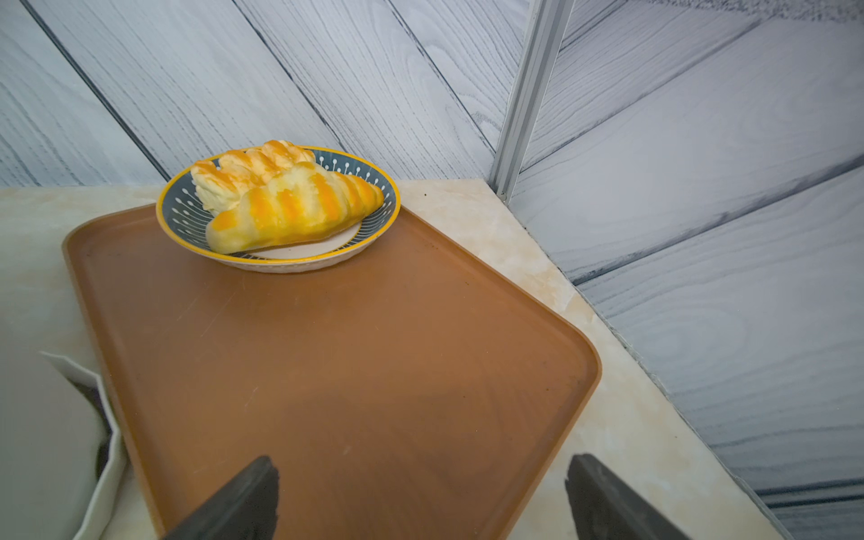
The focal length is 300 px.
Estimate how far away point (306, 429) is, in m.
0.18
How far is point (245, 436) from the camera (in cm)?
16.9
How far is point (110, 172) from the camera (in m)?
0.32
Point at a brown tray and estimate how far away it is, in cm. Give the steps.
Location: (351, 351)
Edge pixels: (98, 353), (598, 356)
Span in pixels = √((598 - 98)² + (356 - 353)²) = 500 px
Actual span ≈ 34.0 cm
Depth = focal length · actual span / span in pixels = 300 · 34.0 / 500 = 20.4 cm
